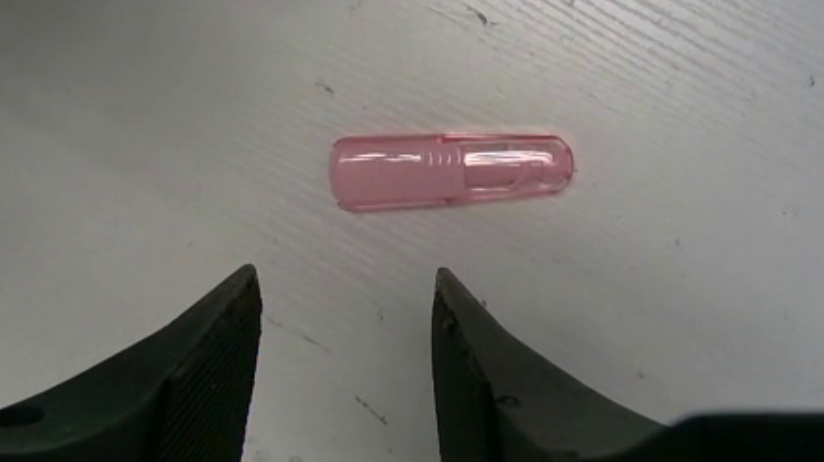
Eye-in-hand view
Compared with the jaws, the pink highlighter is off to the right.
Relative to the camera, the pink highlighter sits at a depth of 26.2 centimeters.
